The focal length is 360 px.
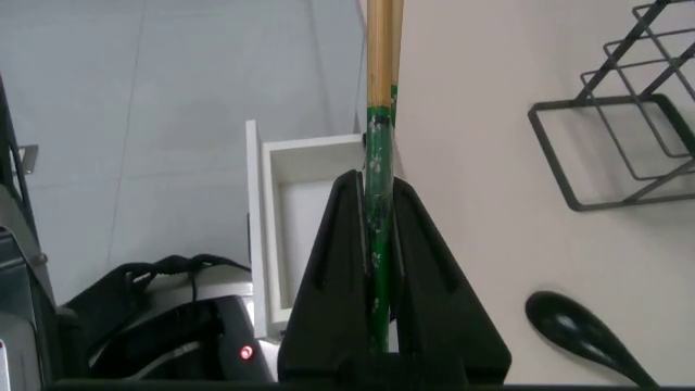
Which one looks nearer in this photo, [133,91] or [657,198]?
[657,198]

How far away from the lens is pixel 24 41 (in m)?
1.46

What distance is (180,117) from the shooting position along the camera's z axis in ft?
4.16

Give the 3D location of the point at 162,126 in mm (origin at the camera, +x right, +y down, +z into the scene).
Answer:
(-658, -243, 1253)

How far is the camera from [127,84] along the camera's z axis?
1.34 metres

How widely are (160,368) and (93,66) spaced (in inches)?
48.66

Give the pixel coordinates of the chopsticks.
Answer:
[379,129]

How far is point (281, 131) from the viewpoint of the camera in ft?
4.04

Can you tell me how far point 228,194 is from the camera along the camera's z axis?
1132 mm

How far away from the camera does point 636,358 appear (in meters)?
0.30

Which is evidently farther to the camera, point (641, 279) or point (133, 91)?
point (133, 91)

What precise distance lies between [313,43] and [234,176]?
25.30 inches

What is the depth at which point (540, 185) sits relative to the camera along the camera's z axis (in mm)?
358

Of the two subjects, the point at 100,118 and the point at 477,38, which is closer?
the point at 477,38

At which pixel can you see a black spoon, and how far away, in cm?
(582, 333), 27.0 cm

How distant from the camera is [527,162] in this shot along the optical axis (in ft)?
1.21

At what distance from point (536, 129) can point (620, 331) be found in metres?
0.21

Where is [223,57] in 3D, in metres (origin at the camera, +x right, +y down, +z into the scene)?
(-0.488, -0.544, 1.389)

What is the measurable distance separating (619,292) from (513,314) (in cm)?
11.1
